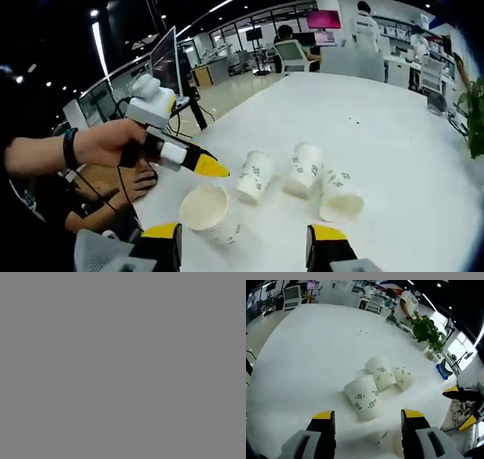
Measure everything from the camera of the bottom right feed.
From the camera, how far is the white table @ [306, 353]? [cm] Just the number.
23.4
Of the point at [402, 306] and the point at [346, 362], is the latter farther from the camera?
No.
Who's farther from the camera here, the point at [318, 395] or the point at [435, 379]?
point at [435, 379]
